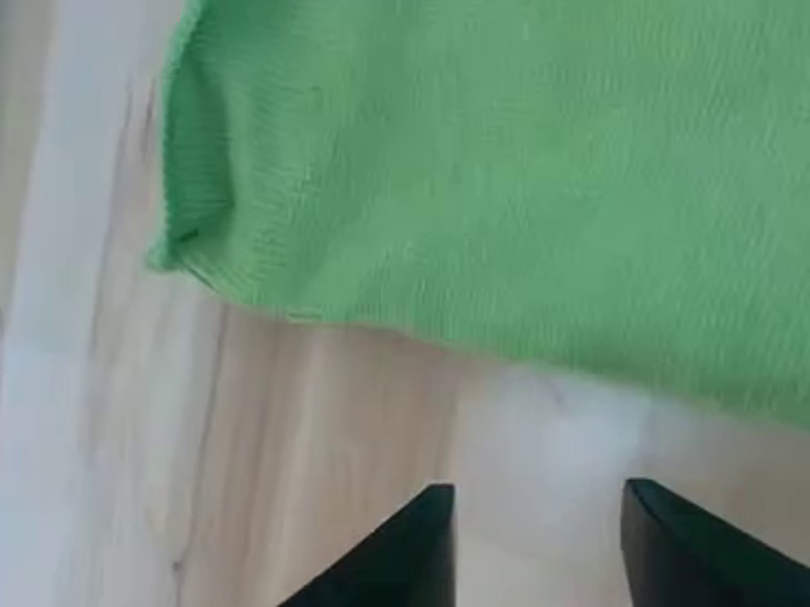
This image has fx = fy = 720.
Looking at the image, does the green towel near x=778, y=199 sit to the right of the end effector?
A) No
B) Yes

B)

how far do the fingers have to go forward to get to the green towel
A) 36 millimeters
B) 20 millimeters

A)

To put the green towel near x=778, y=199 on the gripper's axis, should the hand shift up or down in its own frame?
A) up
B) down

A)

